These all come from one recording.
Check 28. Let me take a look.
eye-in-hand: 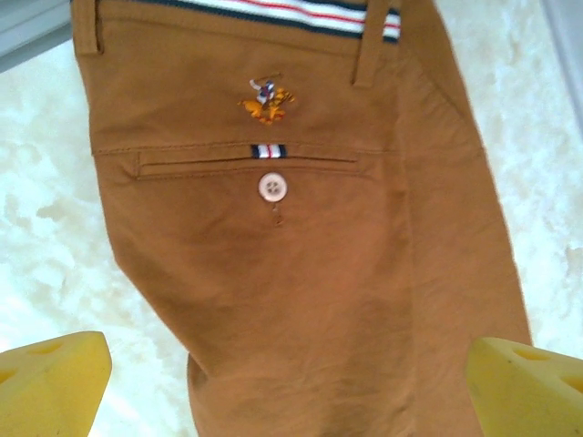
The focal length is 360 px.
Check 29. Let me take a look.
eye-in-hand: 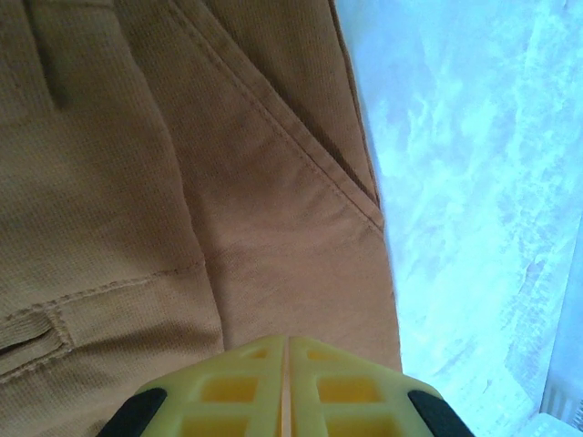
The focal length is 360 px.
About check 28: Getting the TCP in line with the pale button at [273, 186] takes 0.8 cm to the left and 0.5 cm up.
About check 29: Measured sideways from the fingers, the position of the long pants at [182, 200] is 3.1 cm to the left.
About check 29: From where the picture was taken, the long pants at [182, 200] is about 10.6 cm away.
